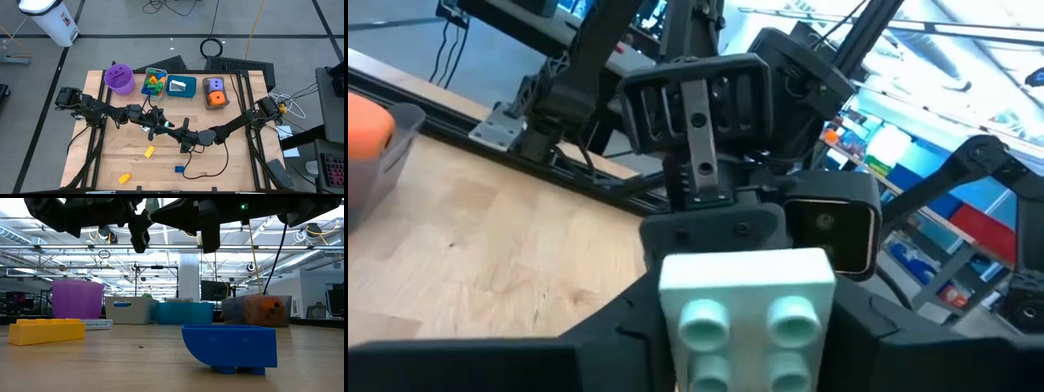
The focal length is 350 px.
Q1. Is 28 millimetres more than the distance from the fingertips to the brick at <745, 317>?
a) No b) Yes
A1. a

